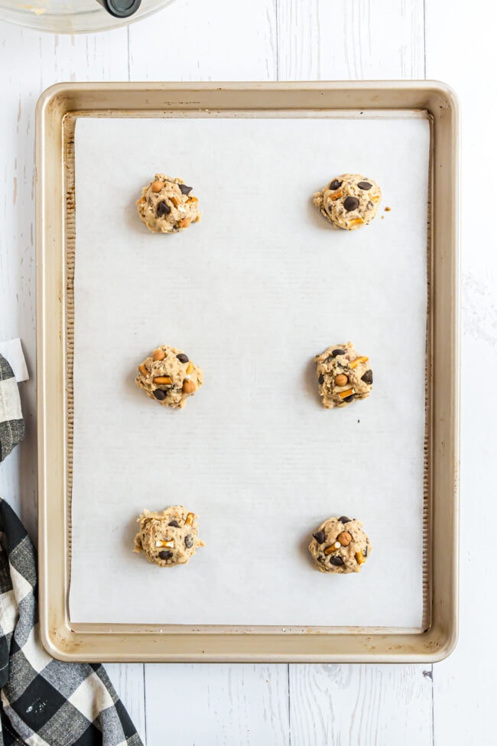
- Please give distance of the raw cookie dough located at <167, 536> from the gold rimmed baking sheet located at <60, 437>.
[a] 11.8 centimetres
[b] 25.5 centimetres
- [a]
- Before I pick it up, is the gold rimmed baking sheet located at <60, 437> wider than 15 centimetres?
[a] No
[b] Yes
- [b]
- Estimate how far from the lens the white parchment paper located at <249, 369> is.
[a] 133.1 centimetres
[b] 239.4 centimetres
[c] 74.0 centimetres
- [c]
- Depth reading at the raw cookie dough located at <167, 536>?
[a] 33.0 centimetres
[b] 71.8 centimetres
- [b]
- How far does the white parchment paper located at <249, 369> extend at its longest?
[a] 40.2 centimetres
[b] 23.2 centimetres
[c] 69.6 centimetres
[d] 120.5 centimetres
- [a]
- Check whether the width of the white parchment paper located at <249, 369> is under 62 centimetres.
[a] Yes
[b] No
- [a]
